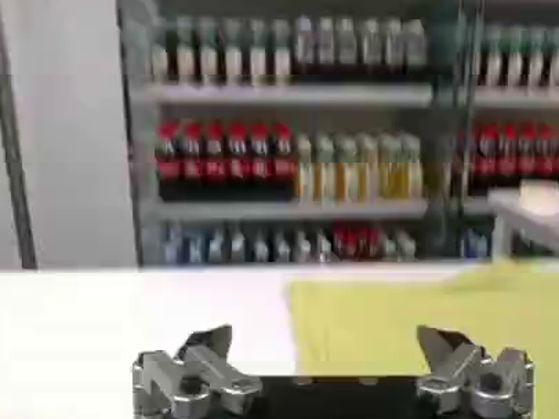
Operator: In terms of depth, which comes first from the camera: the point at (329,113) or the point at (461,164)?
Robot: point at (461,164)
Operator: How far does the camera sit from the point at (167,98) (metres)?
Robot: 1.4
Operator: Depth reading at the point at (456,83) (metres)?
Robot: 1.3
Operator: If I'm looking through this camera, how far away is the point at (138,236) (metres)?
Robot: 1.4
Operator: Range to the point at (94,131) (metres)?
Robot: 2.0
